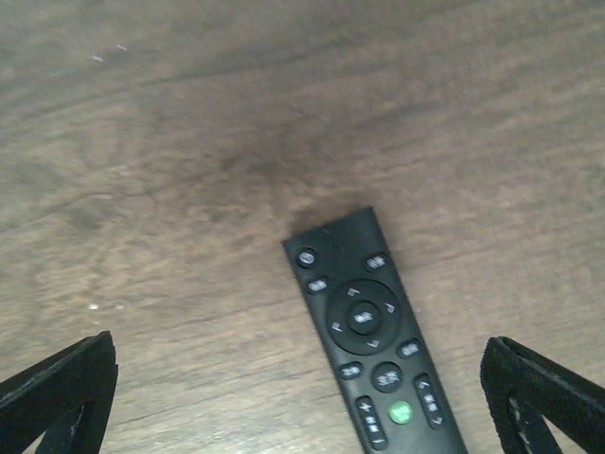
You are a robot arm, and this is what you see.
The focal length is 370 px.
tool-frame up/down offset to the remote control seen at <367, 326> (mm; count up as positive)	-24
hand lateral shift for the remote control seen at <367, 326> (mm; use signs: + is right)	24
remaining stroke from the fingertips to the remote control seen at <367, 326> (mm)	42
